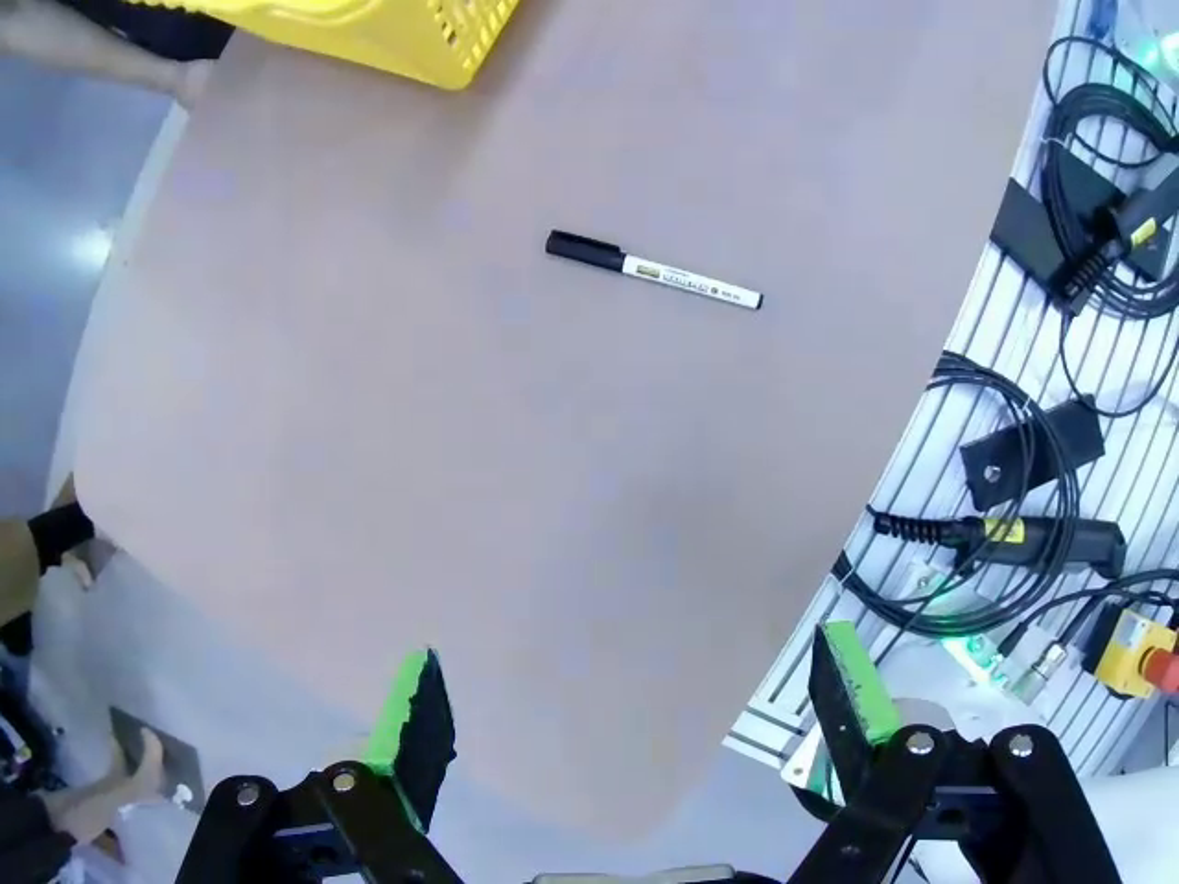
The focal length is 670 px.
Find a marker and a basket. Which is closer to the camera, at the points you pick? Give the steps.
Marker: at (583, 249), depth ≈ 39.9 cm
Basket: at (431, 41), depth ≈ 31.5 cm
Compare the depths: 31.5 < 39.9
Answer: basket
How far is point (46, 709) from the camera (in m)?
1.692
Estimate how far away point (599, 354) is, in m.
0.413
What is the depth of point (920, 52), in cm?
35.9
